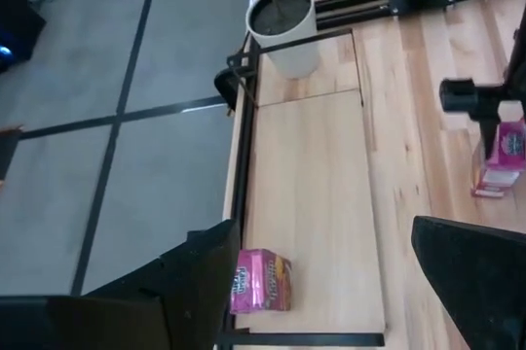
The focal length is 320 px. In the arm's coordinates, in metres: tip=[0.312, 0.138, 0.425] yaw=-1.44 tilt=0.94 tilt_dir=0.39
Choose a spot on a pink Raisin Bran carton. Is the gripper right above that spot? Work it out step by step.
Pink Raisin Bran carton: pixel (260, 290)
Where the gripper would land: (403, 335)
Error right in the image ≈ -0.143 m
Error up in the image ≈ 0.039 m
Image right, in the arm's axes = (cos(yaw), sin(yaw)) = (cos(-1.44), sin(-1.44)) = (0.130, -0.991)
Image up, in the arm's axes = (-sin(yaw), cos(yaw)) = (0.991, 0.130)
Move = error right × image right + error up × image up = -0.143 × (0.130, -0.991) + 0.039 × (0.991, 0.130) = (0.020, 0.147) m
Goal = tip + move = (0.312, 0.138) + (0.020, 0.147) = (0.332, 0.285) m
Distance to move = √(0.020² + 0.147²) = 0.148 m
Lined up (within 0.02 m)? 0.148 ≥ 0.02, so no
